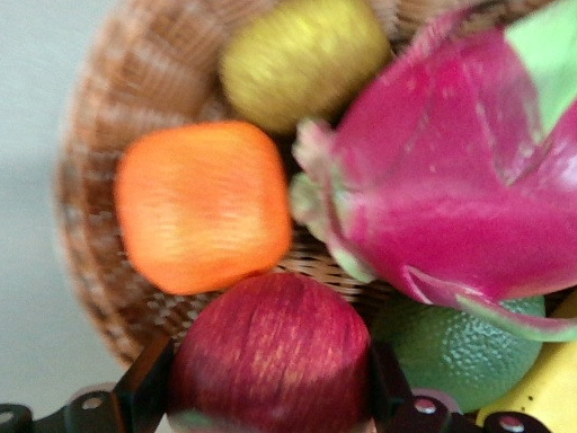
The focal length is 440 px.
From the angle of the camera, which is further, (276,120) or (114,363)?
(114,363)

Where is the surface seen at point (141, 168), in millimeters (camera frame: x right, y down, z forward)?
(-56, -18, 166)

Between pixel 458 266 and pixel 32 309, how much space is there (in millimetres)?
250

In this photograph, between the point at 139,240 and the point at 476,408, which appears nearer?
the point at 139,240

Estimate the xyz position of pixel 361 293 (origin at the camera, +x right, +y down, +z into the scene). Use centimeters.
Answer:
(3.8, 4.0, 22.6)

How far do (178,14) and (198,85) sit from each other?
4.1 cm

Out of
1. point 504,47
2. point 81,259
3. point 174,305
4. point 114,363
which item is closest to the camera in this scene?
point 504,47

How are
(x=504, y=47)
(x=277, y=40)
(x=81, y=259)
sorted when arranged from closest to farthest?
(x=504, y=47) → (x=277, y=40) → (x=81, y=259)

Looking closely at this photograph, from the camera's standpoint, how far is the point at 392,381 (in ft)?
0.415

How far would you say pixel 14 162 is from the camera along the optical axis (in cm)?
24.5

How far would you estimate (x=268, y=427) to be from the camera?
12.3cm

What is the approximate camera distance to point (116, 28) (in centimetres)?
15.9

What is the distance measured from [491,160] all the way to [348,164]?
46 millimetres

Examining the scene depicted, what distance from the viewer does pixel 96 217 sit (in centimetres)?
18.4

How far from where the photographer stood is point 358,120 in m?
0.153

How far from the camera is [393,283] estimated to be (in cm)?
16.2

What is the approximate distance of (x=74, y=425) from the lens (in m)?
0.104

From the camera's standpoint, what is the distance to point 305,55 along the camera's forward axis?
0.157 metres

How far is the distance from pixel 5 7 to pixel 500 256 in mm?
258

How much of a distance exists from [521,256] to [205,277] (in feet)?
0.357

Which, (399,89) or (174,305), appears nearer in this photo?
(399,89)

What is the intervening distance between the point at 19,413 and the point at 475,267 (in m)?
0.131

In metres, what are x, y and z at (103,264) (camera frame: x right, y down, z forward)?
(-0.079, 0.020, 0.189)
